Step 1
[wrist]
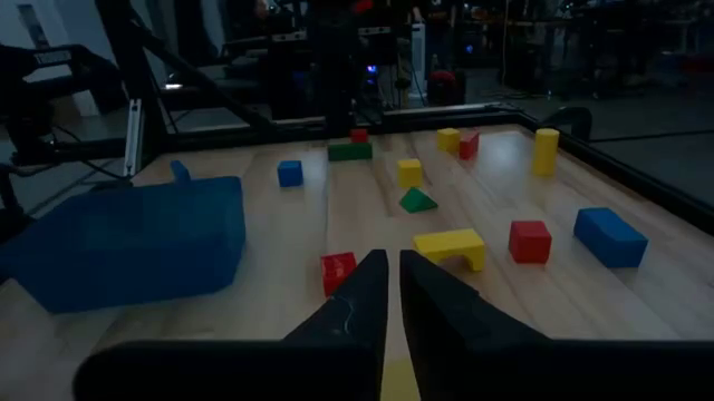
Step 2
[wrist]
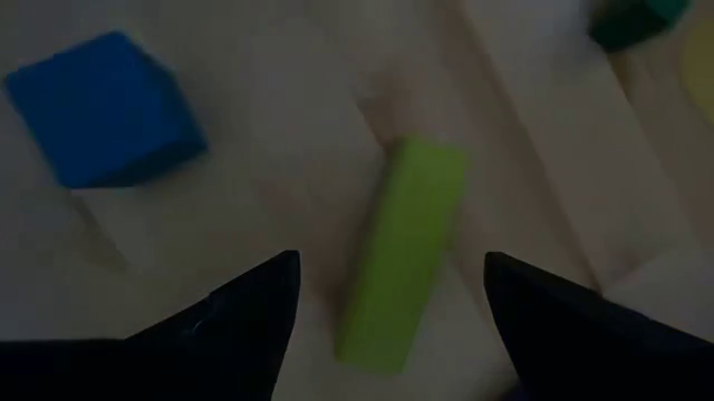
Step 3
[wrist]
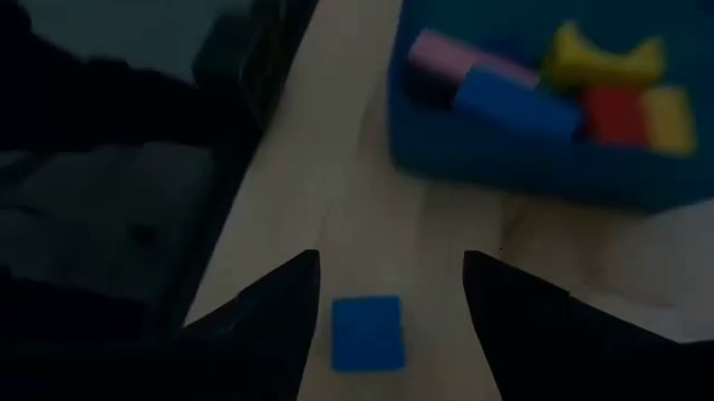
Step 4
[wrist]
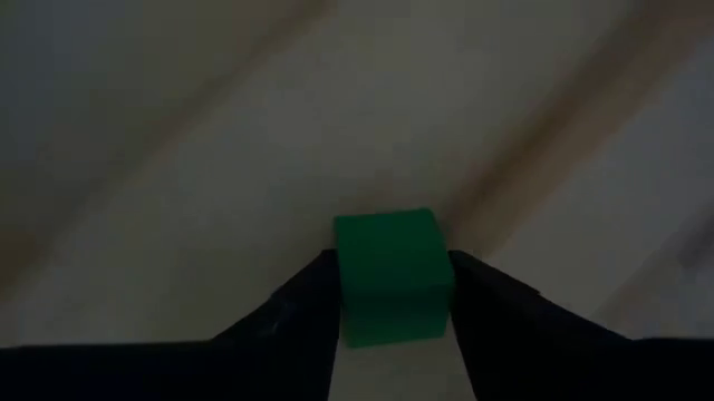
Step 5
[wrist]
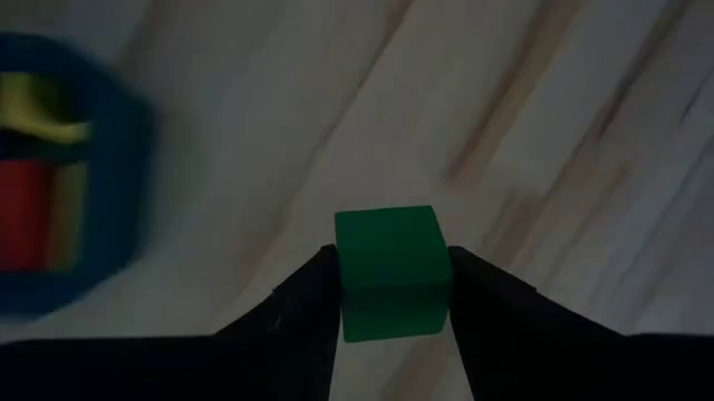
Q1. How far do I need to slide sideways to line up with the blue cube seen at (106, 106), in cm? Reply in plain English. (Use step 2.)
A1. Estimate: 7.0 cm to the left.

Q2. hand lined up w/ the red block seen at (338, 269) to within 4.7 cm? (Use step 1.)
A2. No.

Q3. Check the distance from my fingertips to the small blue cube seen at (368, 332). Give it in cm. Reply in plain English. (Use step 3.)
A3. I'd put it at 5.4 cm.

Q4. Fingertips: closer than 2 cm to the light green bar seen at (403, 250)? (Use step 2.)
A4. Yes.

